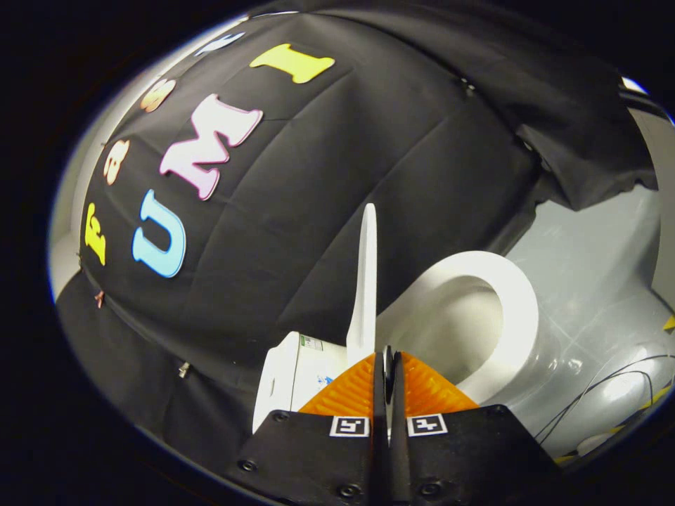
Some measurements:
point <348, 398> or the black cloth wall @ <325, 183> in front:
point <348, 398>
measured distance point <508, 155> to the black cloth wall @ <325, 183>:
26.4 in
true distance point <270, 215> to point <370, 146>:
14.9 in
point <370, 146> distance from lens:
24.0 in
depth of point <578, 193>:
19.0 in
